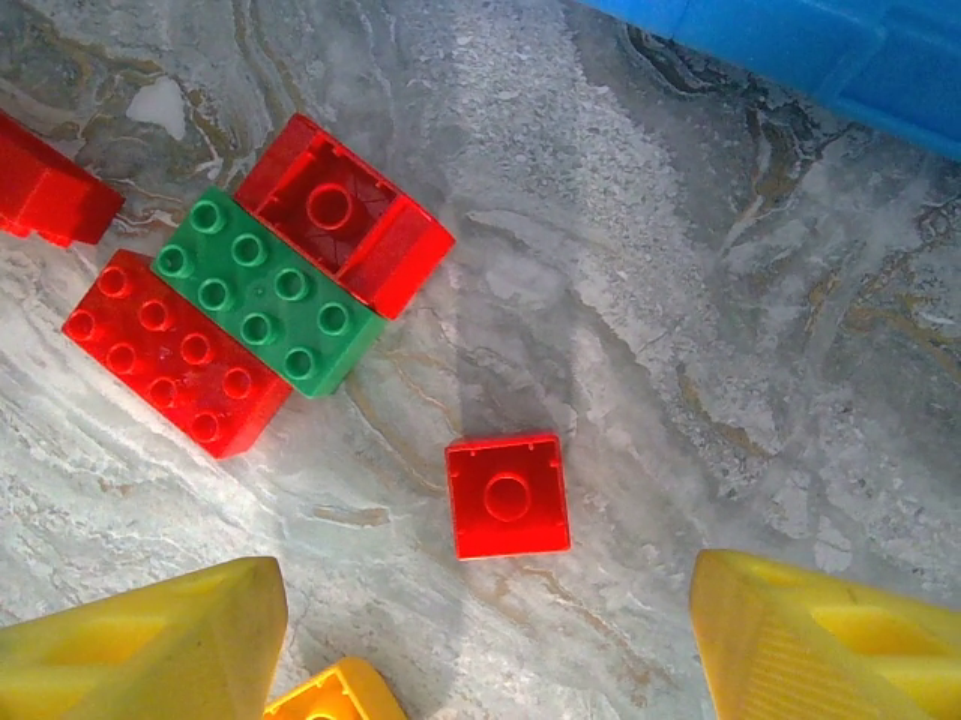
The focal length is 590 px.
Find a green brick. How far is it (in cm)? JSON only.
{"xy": [263, 308], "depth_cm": 17.0}
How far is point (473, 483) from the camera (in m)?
0.163
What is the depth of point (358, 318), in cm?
16.8
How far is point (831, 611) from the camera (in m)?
0.070
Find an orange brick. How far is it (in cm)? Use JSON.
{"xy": [338, 695], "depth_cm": 16.8}
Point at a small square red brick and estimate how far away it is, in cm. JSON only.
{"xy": [509, 497], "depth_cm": 16.3}
